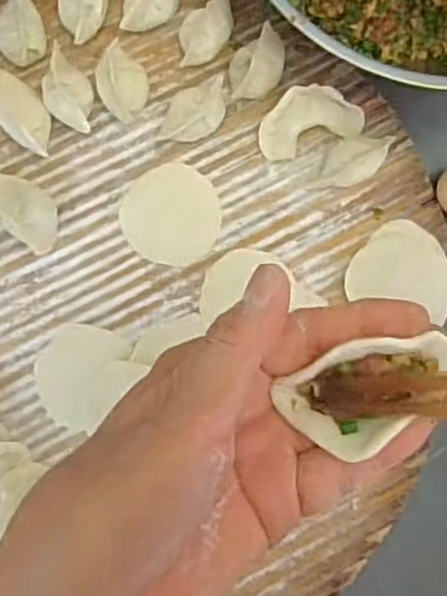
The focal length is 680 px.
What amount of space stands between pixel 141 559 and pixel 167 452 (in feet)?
0.092

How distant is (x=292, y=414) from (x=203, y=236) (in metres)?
0.209

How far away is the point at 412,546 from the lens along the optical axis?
1.511 feet

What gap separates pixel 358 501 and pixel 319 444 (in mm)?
219

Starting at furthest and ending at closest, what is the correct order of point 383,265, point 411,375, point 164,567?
1. point 383,265
2. point 411,375
3. point 164,567

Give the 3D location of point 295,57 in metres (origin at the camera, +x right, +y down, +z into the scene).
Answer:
(0.047, -0.159, 0.428)

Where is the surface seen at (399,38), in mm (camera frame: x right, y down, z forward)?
(118, -174, 429)

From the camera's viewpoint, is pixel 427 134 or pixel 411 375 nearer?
pixel 411 375

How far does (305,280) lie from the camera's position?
1.426 ft

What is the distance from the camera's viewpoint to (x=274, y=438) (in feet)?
0.784

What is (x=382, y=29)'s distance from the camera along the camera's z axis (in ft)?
1.391

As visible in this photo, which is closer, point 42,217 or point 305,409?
point 305,409

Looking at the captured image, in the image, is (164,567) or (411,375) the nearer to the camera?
(164,567)

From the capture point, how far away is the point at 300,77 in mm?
426

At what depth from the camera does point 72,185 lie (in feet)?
1.413

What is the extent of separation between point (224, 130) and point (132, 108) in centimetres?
6.0

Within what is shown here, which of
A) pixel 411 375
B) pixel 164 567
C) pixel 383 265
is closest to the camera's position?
pixel 164 567

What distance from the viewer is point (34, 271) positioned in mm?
433

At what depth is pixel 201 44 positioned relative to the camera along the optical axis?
40.8 cm

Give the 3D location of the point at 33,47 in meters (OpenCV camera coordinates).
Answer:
(-0.117, -0.155, 0.409)

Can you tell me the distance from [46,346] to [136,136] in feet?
0.467

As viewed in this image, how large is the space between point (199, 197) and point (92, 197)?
6.7 centimetres

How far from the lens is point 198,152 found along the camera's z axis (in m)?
0.428
